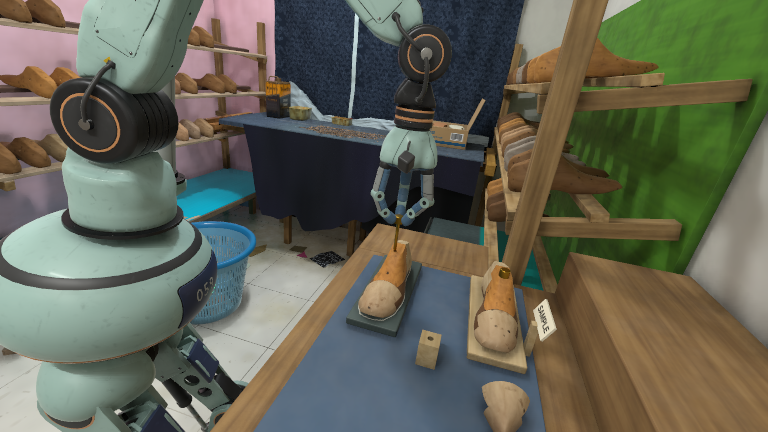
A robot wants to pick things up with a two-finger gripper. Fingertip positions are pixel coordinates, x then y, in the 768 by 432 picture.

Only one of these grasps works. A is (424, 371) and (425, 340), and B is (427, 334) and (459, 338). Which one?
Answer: A

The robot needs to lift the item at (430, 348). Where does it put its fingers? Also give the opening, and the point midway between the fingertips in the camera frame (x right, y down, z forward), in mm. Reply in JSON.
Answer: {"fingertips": [[410, 350], [444, 360]], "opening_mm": 49, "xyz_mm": [62, 200, 485]}

